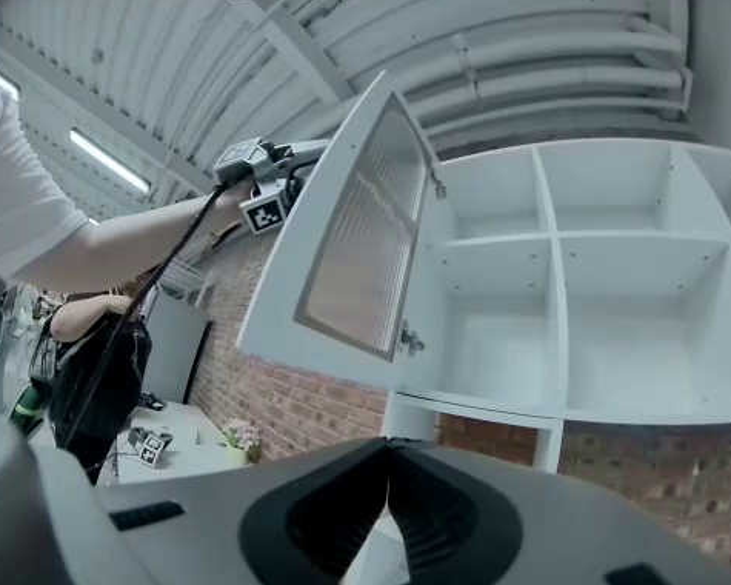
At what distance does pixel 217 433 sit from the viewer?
112.8cm

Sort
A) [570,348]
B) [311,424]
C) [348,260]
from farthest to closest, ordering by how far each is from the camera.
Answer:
[311,424], [570,348], [348,260]

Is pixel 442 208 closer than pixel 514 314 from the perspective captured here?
No

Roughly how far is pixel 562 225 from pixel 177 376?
8.584ft

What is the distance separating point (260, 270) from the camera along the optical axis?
1.761 metres

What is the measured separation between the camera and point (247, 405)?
1.146 meters

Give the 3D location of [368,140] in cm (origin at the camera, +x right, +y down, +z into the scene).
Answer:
(0.2, -26.9, 38.3)

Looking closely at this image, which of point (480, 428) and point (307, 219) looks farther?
point (480, 428)

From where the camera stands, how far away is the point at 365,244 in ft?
1.175

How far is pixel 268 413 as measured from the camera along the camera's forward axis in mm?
1016

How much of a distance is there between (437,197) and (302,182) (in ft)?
1.340

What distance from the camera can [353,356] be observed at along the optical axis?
1.046 ft

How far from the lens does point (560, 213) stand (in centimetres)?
58.9

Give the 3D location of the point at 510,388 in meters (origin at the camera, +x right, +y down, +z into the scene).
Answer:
(0.348, 0.226, 0.465)

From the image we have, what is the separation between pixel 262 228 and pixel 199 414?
1730mm

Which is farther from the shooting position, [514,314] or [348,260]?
[514,314]

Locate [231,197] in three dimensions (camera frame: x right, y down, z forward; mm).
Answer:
(-201, -146, 322)

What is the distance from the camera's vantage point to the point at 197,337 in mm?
1805

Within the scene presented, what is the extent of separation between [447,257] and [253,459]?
1219mm

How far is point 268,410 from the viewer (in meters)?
1.027

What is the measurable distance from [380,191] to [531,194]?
531 mm

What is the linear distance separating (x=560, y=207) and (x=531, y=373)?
545 mm

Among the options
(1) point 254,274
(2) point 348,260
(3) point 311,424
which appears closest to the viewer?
(2) point 348,260
